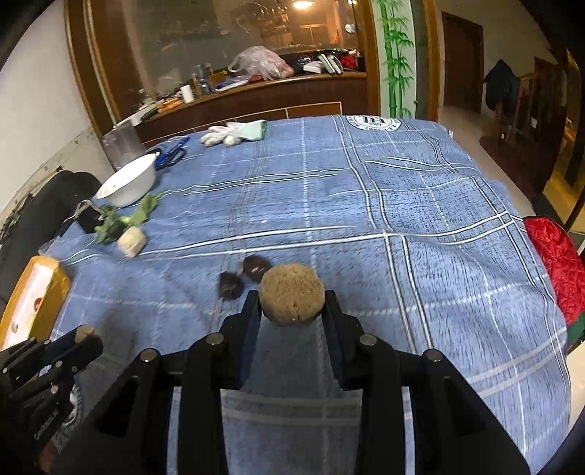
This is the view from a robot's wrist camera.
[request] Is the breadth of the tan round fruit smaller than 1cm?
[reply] no
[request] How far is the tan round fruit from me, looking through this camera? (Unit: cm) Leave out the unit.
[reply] 10.1
